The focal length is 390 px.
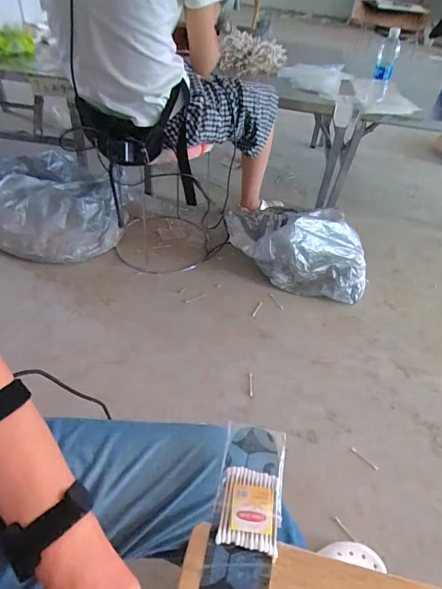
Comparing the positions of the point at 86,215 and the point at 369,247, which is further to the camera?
the point at 369,247

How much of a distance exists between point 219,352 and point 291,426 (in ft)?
0.910

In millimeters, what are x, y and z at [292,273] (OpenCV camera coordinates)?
(237, -71, 1297)

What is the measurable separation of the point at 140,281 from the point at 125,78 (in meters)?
0.638

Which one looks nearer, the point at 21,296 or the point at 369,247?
the point at 21,296

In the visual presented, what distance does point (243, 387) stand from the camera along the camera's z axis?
1.065 meters

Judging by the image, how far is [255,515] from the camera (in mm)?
383

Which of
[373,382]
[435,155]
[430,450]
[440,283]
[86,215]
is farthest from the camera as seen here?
[435,155]

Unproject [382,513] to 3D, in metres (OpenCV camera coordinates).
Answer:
(0.365, 0.494, 0.884)

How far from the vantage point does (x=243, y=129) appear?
1180mm

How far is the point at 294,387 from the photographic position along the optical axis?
1.091 metres

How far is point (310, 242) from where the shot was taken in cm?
125.0

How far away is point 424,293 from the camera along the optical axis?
4.651 ft

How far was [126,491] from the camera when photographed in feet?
1.337

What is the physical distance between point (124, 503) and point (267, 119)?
3.827ft

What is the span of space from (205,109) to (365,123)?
2.067 ft

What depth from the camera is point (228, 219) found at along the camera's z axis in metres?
1.402

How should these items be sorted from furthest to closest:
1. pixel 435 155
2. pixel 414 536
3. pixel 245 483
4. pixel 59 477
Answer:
pixel 435 155 → pixel 414 536 → pixel 245 483 → pixel 59 477

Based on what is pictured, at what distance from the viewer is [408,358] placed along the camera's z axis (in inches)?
47.18

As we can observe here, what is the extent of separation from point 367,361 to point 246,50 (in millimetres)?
1180

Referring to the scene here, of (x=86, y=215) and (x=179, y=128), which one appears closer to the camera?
(x=179, y=128)

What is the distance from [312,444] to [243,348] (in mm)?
319

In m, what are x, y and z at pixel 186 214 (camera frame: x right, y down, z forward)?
(-0.139, -0.323, 1.588)
